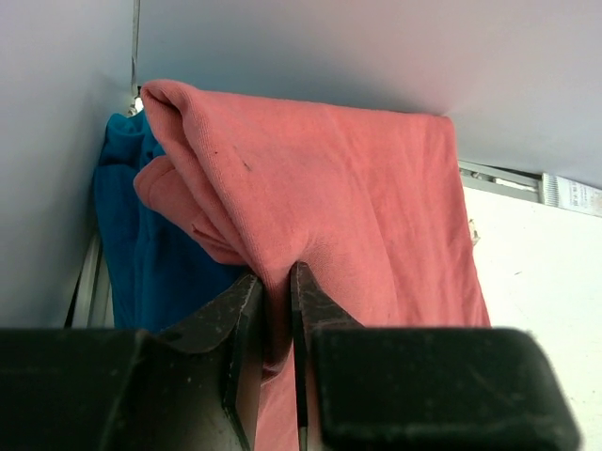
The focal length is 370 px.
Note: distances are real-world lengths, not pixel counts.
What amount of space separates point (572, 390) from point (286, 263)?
0.386 m

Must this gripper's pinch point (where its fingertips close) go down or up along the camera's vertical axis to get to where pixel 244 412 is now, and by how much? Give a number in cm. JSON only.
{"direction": "down", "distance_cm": 2.6}

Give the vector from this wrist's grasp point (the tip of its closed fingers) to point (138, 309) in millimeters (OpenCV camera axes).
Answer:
(-77, 26, 44)

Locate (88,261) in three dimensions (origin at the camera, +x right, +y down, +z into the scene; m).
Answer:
(-0.122, 0.019, 0.218)

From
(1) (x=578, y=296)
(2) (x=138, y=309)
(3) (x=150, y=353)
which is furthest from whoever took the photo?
(1) (x=578, y=296)

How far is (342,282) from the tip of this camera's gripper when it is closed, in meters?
0.028

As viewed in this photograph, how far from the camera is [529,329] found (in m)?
0.351

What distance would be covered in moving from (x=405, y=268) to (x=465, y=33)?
14.4cm

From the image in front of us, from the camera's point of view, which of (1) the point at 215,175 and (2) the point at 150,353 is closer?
(2) the point at 150,353

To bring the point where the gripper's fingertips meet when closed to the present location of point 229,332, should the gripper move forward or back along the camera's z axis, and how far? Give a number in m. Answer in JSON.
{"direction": "back", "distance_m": 0.072}

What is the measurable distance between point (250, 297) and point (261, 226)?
0.101 feet

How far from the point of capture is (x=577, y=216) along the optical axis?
0.428 metres

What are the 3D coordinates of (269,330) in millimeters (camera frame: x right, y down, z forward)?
(-8, 35, 127)

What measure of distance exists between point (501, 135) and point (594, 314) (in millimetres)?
232

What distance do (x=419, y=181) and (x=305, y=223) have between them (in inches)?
6.01

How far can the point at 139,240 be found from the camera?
202 millimetres

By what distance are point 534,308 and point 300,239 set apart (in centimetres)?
33.4

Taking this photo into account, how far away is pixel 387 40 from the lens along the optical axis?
221 mm

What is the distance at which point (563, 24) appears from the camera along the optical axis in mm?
210

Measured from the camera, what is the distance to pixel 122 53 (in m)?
0.210

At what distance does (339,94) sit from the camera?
0.274 meters

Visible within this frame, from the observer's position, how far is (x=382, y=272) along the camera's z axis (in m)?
0.192

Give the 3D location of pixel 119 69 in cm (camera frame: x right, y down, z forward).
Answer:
(-10.1, -9.3, 21.3)

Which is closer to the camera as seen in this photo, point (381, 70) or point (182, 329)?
point (182, 329)

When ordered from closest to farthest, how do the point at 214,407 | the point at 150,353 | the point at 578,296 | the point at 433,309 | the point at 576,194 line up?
the point at 150,353 < the point at 214,407 < the point at 433,309 < the point at 578,296 < the point at 576,194

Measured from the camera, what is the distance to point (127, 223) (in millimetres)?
208

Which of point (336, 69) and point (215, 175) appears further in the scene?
point (336, 69)
